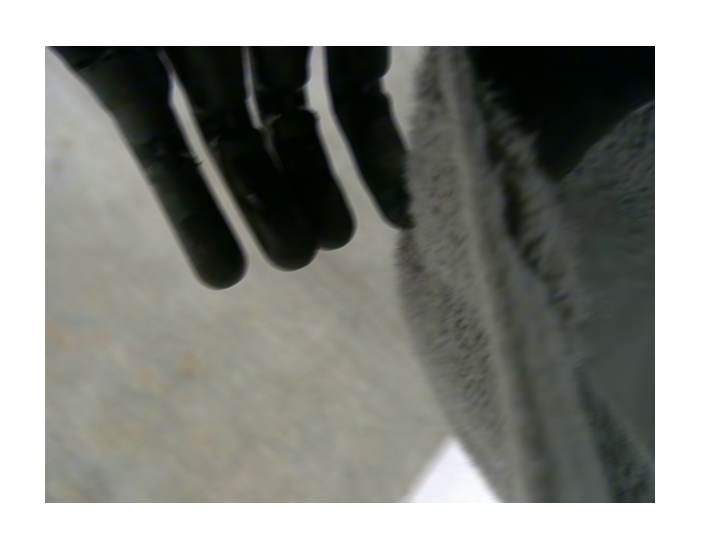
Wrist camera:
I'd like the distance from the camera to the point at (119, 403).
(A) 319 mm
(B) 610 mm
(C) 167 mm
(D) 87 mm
(B) 610 mm
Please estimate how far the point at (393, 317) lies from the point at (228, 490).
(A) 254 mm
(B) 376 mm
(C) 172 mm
(B) 376 mm
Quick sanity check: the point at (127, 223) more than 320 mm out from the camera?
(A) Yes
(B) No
(A) Yes
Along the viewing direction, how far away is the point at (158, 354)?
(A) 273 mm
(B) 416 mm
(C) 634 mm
(C) 634 mm
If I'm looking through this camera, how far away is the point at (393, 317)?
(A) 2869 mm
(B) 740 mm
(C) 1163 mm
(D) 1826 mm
(B) 740 mm
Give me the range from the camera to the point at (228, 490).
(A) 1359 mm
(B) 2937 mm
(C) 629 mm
(C) 629 mm
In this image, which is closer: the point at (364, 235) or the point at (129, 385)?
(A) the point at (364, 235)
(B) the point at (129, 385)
(B) the point at (129, 385)
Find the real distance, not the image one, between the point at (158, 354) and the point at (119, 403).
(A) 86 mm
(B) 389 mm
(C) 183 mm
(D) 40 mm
(A) 86 mm
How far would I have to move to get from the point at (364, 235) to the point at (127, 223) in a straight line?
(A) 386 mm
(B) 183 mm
(A) 386 mm
